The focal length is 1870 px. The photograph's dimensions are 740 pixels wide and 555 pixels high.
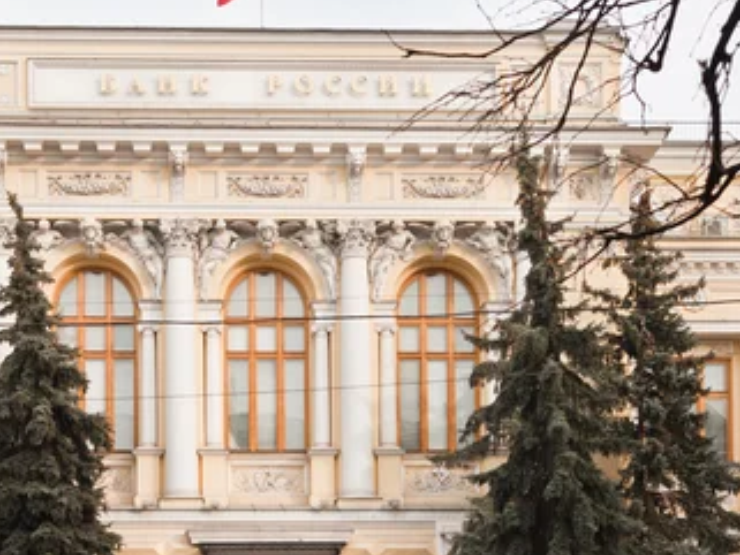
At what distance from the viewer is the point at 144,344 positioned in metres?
37.3

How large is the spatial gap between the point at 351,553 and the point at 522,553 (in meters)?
6.41

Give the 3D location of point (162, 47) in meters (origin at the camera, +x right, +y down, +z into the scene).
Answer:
(-4.14, -4.61, 37.32)

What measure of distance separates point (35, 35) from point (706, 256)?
586 inches

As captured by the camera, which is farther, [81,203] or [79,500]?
[81,203]

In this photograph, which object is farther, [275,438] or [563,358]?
[275,438]

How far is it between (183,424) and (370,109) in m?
7.32

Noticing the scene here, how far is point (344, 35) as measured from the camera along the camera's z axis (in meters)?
37.3

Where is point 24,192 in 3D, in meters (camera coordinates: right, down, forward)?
(-6.84, -1.69, 36.76)

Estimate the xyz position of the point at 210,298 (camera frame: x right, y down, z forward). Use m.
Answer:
(-3.18, 0.41, 37.34)

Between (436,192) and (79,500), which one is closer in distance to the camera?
(79,500)

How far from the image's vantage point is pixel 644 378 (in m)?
33.8

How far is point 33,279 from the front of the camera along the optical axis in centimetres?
3172

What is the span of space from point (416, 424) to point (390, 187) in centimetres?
483

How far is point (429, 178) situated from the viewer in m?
37.7

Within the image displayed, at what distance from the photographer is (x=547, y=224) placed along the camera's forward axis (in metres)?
30.3

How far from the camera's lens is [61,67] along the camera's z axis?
37191 millimetres

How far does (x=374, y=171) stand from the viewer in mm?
37620

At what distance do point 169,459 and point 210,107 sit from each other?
707cm

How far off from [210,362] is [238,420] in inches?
52.8

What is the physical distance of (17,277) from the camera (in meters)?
31.6
